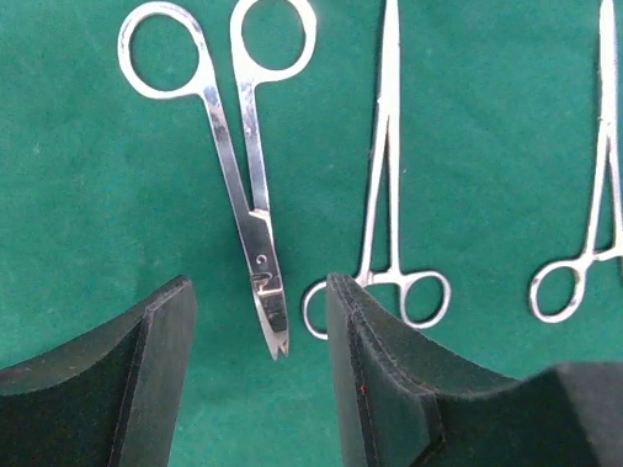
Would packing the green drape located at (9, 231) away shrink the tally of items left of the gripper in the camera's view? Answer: yes
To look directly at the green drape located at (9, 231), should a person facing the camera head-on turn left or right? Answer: right
